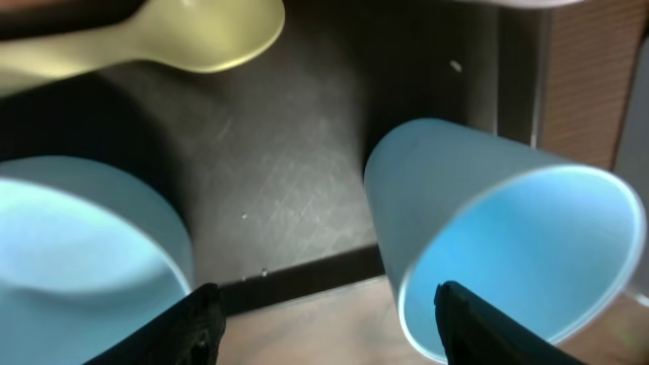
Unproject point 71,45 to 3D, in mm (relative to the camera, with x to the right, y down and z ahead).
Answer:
(-93, -50, 118)

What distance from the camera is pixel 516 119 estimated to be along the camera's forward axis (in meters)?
0.16

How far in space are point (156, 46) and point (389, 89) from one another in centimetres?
9.8

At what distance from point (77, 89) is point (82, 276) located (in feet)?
0.32

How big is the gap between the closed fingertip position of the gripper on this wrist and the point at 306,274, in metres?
0.10

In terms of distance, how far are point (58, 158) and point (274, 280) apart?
0.382 feet

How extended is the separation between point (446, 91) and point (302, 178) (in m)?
0.08

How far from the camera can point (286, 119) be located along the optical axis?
151mm

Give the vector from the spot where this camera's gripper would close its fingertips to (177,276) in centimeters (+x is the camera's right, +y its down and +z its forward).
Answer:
(-5.5, 0.2, 2.9)

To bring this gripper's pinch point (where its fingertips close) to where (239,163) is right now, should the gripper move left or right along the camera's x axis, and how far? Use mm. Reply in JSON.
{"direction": "left", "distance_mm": 41}

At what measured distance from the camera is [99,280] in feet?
0.57

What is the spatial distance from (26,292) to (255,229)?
119 mm

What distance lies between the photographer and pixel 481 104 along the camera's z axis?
0.16 m

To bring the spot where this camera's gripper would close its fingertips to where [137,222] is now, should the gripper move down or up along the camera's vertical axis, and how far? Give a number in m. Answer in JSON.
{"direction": "up", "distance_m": 0.019}

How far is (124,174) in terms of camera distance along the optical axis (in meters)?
0.14

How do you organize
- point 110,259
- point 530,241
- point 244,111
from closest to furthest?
point 530,241, point 244,111, point 110,259

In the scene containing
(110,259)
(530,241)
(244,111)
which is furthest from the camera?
(110,259)

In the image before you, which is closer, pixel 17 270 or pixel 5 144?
pixel 5 144

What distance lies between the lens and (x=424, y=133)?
0.450ft

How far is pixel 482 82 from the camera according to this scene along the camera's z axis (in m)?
0.16

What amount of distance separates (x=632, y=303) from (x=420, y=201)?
0.887 ft

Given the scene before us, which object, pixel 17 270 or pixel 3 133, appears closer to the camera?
pixel 3 133

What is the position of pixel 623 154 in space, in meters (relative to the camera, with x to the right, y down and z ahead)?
(0.164, -0.016, 0.180)

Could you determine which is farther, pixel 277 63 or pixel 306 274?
pixel 306 274

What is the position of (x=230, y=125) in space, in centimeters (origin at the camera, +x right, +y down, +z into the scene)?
(-4.3, -2.6, 14.8)

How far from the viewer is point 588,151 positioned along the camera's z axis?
0.18 m

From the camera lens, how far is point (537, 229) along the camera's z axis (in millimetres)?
122
